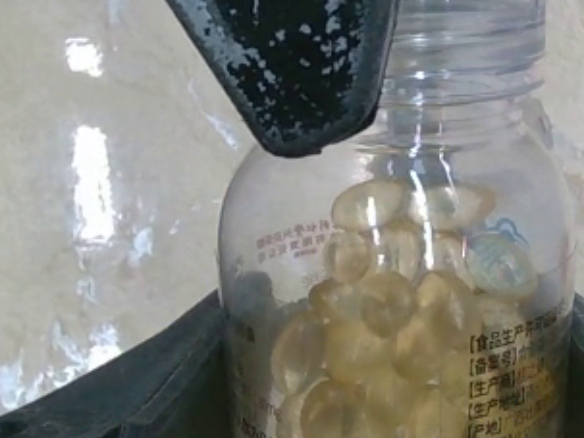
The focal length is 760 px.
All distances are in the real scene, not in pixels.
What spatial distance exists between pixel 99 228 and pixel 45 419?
1.037ft

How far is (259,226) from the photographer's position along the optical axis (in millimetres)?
96

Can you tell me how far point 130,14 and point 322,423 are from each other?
14.13 inches

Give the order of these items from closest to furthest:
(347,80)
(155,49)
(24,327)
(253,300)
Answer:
(347,80)
(253,300)
(24,327)
(155,49)

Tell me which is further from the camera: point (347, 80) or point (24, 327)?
point (24, 327)

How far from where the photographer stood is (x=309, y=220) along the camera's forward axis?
0.091m

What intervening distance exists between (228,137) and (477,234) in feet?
1.051

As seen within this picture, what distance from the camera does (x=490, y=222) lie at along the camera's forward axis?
0.285 feet

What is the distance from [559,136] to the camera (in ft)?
1.303

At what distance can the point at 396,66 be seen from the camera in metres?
0.083

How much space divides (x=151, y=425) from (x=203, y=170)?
12.58 inches

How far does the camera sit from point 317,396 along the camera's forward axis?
0.092m

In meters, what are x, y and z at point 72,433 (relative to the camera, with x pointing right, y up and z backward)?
(-0.020, -0.020, -0.076)

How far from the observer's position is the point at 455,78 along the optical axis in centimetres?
8.4

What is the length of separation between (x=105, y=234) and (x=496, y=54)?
32.6 cm

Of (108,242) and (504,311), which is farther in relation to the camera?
(108,242)

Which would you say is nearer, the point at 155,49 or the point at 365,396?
the point at 365,396

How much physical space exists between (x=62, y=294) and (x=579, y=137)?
0.277 meters

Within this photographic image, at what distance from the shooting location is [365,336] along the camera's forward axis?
8.8cm

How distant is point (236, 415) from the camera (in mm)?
109

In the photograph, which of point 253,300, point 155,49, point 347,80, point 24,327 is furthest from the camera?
point 155,49

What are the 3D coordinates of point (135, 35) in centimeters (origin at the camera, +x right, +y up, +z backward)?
(-8.1, 9.6, -41.2)

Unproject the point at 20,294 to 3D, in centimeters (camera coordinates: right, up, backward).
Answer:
(-12.8, -3.6, -38.4)
